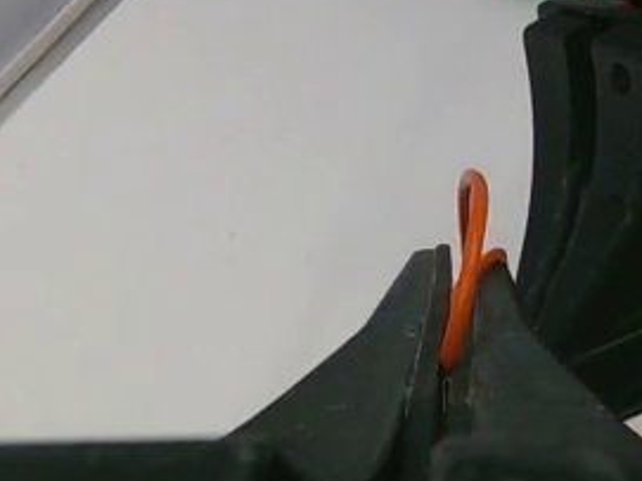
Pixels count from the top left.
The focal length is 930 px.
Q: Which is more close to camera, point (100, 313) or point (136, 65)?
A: point (100, 313)
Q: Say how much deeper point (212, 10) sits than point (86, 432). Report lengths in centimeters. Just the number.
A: 19.4
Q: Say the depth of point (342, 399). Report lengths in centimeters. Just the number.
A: 8.9
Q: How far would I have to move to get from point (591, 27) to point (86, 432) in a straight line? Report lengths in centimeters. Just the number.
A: 35.9
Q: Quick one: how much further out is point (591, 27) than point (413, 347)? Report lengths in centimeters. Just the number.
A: 12.3
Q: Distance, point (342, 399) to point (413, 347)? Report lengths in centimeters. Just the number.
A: 1.5
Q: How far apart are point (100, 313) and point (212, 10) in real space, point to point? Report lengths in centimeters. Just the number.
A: 25.9
